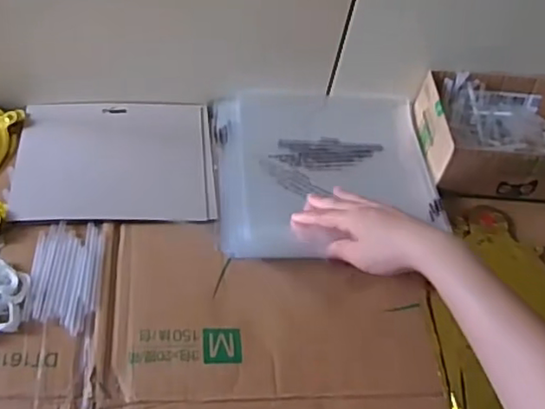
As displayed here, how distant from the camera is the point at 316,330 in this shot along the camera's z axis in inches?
22.29

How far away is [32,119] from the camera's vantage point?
2.226 feet

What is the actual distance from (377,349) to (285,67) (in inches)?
12.81

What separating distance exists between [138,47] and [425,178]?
347 millimetres

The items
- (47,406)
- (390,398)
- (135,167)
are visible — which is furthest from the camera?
(135,167)

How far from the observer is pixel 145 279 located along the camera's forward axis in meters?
0.581

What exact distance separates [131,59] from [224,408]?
393mm

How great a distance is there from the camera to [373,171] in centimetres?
68.6

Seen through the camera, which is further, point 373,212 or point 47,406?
point 373,212

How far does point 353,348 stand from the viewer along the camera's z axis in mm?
563

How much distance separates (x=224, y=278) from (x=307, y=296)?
0.080 metres

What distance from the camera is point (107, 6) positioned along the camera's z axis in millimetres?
673

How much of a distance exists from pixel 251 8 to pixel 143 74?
0.142 m

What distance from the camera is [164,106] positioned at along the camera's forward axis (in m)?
0.710

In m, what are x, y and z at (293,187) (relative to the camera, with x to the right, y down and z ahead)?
(0.021, -0.017, 0.650)

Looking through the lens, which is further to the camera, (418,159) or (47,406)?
(418,159)

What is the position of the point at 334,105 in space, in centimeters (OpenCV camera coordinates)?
(7.2, -11.6, 74.1)

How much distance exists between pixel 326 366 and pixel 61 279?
0.249 m

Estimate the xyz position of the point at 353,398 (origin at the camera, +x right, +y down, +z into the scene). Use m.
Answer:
(0.069, 0.166, 0.541)

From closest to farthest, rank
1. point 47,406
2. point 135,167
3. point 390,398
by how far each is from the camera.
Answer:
point 47,406 → point 390,398 → point 135,167

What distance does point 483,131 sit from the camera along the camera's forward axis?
710 millimetres

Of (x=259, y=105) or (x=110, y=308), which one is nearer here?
(x=110, y=308)

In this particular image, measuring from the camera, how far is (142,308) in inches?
22.10
